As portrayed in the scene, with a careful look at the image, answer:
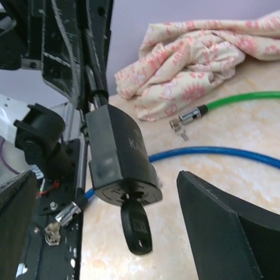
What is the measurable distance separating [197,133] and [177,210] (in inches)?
6.73

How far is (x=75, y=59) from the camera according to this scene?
0.558 feet

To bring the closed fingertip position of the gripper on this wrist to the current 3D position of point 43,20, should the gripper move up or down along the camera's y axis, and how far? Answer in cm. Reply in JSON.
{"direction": "up", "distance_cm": 11.9}

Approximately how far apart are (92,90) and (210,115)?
397 millimetres

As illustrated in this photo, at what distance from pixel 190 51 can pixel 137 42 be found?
186 millimetres

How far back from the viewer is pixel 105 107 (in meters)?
0.146

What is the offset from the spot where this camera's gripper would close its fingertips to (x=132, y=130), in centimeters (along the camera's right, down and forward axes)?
(1.4, -2.7, 0.0)

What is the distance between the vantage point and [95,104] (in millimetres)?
164

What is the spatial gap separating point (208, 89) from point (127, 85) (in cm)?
19.9

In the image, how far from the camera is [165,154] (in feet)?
1.536

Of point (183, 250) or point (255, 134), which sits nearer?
point (183, 250)

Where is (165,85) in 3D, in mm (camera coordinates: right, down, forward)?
(52, -115, 540)

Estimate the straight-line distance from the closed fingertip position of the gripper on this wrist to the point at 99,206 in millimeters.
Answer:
300

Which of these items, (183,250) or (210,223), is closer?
(210,223)

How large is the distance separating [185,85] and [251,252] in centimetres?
48.2

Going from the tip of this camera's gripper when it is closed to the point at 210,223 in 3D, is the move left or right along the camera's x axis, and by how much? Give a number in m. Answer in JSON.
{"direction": "right", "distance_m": 0.047}

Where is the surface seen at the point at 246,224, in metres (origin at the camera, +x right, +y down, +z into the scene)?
(0.032, 0.026, 0.079)

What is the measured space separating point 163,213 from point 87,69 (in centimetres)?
27.6

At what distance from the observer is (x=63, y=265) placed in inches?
14.27

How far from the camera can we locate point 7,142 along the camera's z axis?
68.3cm

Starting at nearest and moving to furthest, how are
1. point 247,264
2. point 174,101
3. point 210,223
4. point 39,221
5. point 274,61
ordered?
point 247,264, point 210,223, point 39,221, point 174,101, point 274,61

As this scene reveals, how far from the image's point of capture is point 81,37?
18.0cm

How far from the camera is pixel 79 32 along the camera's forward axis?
18.0 centimetres

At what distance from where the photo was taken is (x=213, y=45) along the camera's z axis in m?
0.560

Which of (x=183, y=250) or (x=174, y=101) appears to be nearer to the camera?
(x=183, y=250)

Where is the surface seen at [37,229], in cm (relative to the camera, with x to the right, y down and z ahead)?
(-17.6, 15.3, 41.4)

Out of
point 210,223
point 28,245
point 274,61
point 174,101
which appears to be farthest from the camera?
point 274,61
